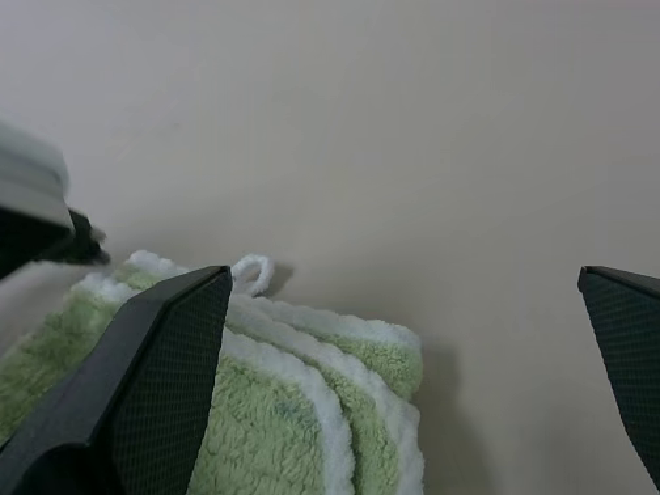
<question>What distance separates pixel (9, 394) from the camera? Give it in m. Answer in JSON.</question>
<answer>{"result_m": 0.198}</answer>
<question>Range to pixel (41, 314)? Give it in m. Answer in JSON.</question>
<answer>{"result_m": 0.236}</answer>
<question>Is it pixel (312, 481) or pixel (42, 194) that's farther from the camera? Answer in JSON.</question>
<answer>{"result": "pixel (312, 481)"}</answer>
<question>In this picture, how far from the camera is pixel (600, 297)? Give it in m. Answer in JSON.</question>
<answer>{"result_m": 0.094}</answer>
<question>What's the depth to pixel (28, 166)? Give it in m. Answer in JSON.</question>
<answer>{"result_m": 0.133}</answer>
<question>I'd like to know the distance between pixel (312, 481) and pixel (9, 394). Give it in m. Answer in JSON.</question>
<answer>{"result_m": 0.123}</answer>
<question>What's the camera's distance to pixel (465, 342)? Give it in m. Answer in JSON.</question>
<answer>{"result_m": 0.192}</answer>
